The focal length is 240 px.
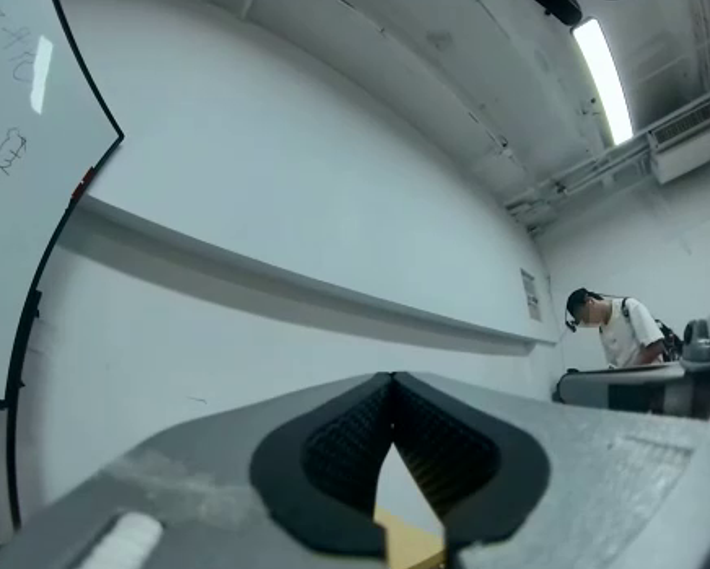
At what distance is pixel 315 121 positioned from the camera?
3.693 ft

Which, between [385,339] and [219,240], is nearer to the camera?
[219,240]

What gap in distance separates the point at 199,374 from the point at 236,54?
1534 millimetres

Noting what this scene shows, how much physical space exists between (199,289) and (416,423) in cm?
92.9

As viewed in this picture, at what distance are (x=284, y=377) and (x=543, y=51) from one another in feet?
8.626

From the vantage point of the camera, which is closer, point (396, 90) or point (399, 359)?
point (399, 359)

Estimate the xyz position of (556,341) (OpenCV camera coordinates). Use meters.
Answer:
(2.124, 0.691, 2.145)

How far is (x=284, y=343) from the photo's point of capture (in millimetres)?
942

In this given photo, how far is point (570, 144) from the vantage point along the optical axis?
5.327 feet

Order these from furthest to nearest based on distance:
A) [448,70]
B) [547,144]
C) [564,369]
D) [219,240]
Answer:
[564,369]
[547,144]
[448,70]
[219,240]

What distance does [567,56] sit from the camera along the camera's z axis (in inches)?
37.57

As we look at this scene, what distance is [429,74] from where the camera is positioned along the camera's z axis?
1.263 m

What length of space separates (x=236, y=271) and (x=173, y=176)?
40.6 cm

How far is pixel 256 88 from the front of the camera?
96.7 cm

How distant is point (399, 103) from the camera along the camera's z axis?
1.551 metres

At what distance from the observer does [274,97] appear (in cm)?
101.8

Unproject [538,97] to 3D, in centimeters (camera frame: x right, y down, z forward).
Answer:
(151.2, -153.7, 134.1)

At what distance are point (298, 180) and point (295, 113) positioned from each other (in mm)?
438

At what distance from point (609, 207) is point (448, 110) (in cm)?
230.2

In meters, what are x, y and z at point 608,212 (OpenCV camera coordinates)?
(2.890, -0.726, 1.876)

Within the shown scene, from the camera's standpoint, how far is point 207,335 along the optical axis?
31.63 inches

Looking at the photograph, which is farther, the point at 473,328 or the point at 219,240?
the point at 473,328

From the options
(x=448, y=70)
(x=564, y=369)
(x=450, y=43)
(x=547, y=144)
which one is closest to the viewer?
(x=450, y=43)
